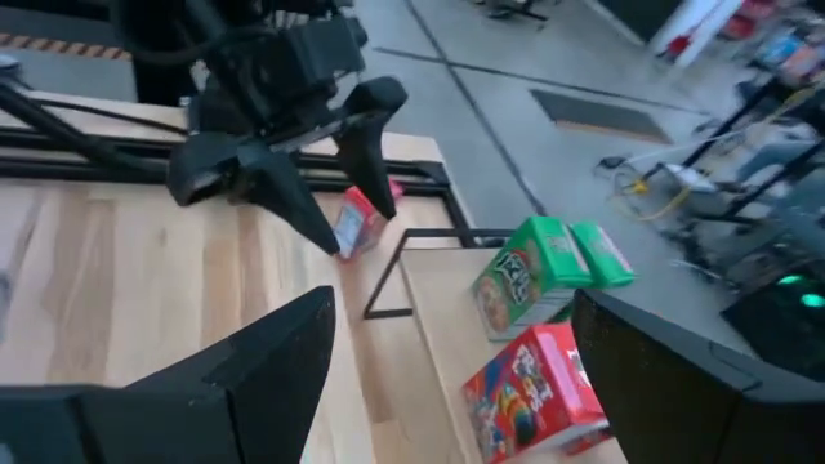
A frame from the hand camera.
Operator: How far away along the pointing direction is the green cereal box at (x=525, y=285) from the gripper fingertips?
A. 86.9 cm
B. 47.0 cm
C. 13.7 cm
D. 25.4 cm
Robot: D
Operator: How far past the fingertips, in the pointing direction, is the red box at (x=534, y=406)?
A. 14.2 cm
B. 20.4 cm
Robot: A
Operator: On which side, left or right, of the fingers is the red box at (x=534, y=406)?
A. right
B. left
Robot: A
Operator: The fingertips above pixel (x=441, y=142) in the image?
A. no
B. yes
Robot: A
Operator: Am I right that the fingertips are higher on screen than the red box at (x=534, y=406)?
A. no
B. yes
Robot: B
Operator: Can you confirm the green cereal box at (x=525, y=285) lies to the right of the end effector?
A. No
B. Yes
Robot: B
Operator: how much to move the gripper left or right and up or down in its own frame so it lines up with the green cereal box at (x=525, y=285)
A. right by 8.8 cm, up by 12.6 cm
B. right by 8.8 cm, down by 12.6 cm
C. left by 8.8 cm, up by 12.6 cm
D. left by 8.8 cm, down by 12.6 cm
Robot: B
